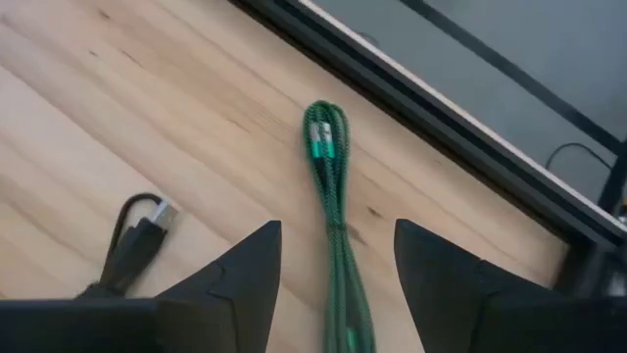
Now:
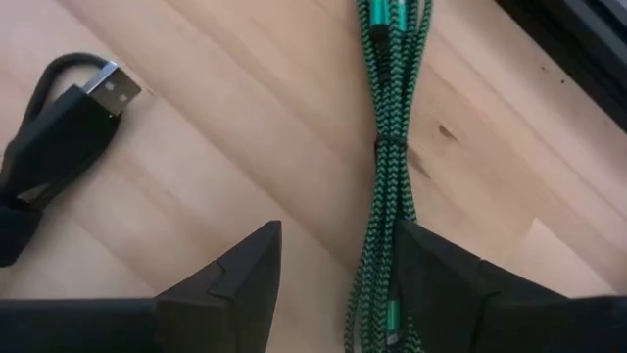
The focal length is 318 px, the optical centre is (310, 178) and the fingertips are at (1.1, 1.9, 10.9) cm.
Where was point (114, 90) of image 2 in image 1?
[165, 216]
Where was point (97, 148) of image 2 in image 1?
[155, 251]
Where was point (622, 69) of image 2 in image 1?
[481, 163]
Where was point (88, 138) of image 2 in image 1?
[151, 246]
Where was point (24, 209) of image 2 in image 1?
[115, 294]
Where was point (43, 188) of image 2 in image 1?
[125, 280]
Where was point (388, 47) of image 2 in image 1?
[325, 168]
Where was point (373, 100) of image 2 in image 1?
[321, 199]
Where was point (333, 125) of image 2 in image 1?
[298, 218]
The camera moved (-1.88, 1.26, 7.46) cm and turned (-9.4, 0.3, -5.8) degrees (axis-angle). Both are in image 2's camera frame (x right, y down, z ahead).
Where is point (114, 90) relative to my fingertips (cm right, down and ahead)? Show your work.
Match in image 1: (165, 216)
Lens distortion: small
Without the rotation = (165, 216) rotated by (9.4, -0.3, 5.8) degrees = (163, 149)
Shift in y = 149 - 90 = 59 px
Pixels from centre = 149 - 178 = -29 px
Depth = (focal length * move down - pixels from centre * move ahead) / shift = (318 * 1.26 - (-29) * 7.46) / 59 = (400.68 - (-216.34)) / 59 = 617.02 / 59 = 10.5 cm
Right of the camera = (x - centre x) * depth / focal length = (114 - 310) * 10.5 / 318 = -6.5 cm
Down from the camera = (y - centre y) * depth / focal length = (90 - 178) * 10.5 / 318 = -2.9 cm
From the fingertips = (right, down, depth) - fingertips = (-6.5, -2.9, 10.5) - (1.1, 1.9, 10.9) = (-7.6, -4.8, -0.4) cm
Between the fingers? no
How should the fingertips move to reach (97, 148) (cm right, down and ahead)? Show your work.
Match in image 1: (155, 251)
Lens distortion: small
Without the rotation = (155, 251) rotated by (9.4, -0.3, 5.8) degrees = (152, 182)
Shift in x = 152 - 97 = 55 px
Pixels from centre = 152 - 310 = -158 px
Depth = (focal length * move right - pixels from centre * move ahead) / shift = (318 * (-1.88) - (-158) * 7.46) / 55 = (-597.84 - (-1178.68)) / 55 = 580.84 / 55 = 10.6 cm
Right of the camera = (x - centre x) * depth / focal length = (97 - 310) * 10.6 / 318 = -7.1 cm
Down from the camera = (y - centre y) * depth / focal length = (148 - 178) * 10.6 / 318 = -1.0 cm
From the fingertips = (right, down, depth) - fingertips = (-7.1, -1.0, 10.6) - (1.1, 1.9, 10.9) = (-8.2, -2.9, -0.3) cm
Between the fingers? no
